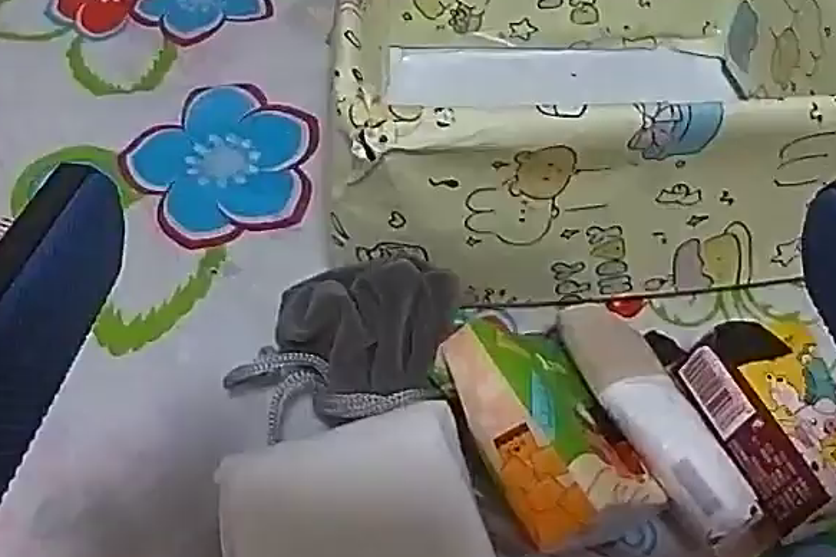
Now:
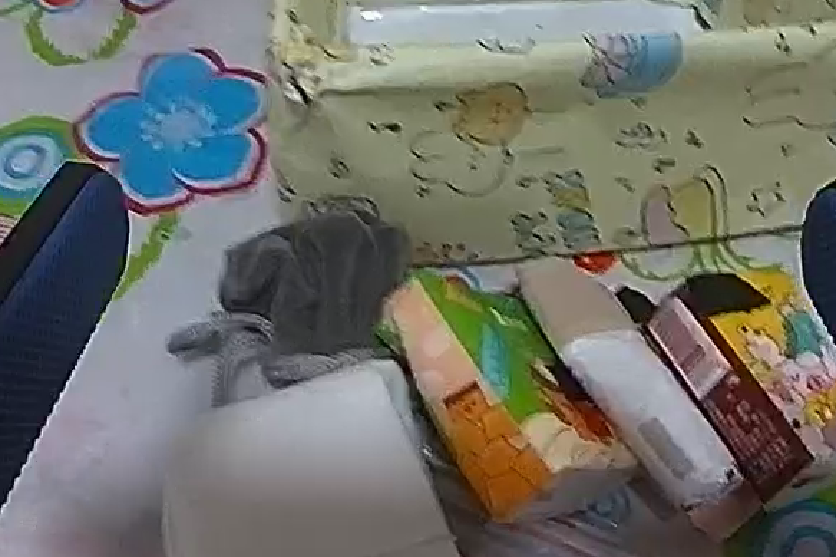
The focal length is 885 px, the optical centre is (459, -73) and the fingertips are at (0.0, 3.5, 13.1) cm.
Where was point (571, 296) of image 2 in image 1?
[607, 341]
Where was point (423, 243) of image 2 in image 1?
[469, 287]
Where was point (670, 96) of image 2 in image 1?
[708, 159]
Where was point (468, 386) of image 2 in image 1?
[517, 428]
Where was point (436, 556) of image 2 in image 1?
out of view
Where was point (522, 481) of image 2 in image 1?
[568, 517]
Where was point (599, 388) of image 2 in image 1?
[635, 429]
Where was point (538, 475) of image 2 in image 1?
[583, 512]
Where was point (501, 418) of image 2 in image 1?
[549, 458]
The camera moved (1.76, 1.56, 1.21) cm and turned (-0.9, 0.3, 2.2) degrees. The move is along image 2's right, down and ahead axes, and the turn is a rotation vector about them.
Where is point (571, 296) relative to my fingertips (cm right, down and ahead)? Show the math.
Same point in image 1: (607, 341)
Lens distortion: too large to triangulate
Depth ≈ 24.4 cm
Right of the camera ≈ 3.3 cm
Down from the camera ≈ 10.9 cm
From the fingertips = (right, down, depth) - fingertips = (3.3, 10.9, 24.4) - (0.0, 3.5, 13.1) = (3.3, 7.4, 11.3) cm
If I closed now, would that point be between the fingertips? no
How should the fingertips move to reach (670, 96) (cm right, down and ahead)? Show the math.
Same point in image 1: (708, 159)
Lens distortion: too large to triangulate
Depth ≈ 25.2 cm
Right of the camera ≈ 6.2 cm
Down from the camera ≈ 5.0 cm
From the fingertips = (right, down, depth) - fingertips = (6.2, 5.0, 25.2) - (0.0, 3.5, 13.1) = (6.2, 1.5, 12.1) cm
If I closed now, would that point be between the fingertips? no
